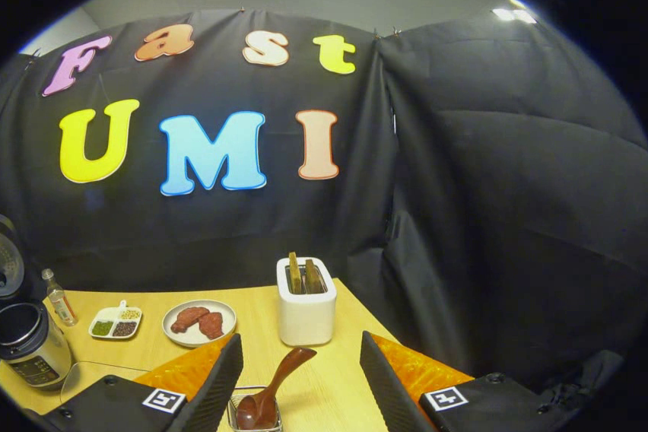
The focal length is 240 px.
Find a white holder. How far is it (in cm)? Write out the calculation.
Location: (307, 310)
Edges: (279, 302), (336, 299)
Size in pixels = sqrt((336 - 279)**2 + (302 - 299)**2) = 57 px
True size ~ 11.4 cm
Depth = focal length * true size / size in pixels = 240 * 11.4 / 57 = 48.0 cm
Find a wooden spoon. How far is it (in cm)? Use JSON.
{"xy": [256, 408], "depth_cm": 26.7}
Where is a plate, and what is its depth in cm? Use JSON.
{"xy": [192, 339], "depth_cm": 51.2}
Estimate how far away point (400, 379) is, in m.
0.08
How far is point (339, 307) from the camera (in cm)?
66.1
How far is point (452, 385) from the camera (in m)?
0.07
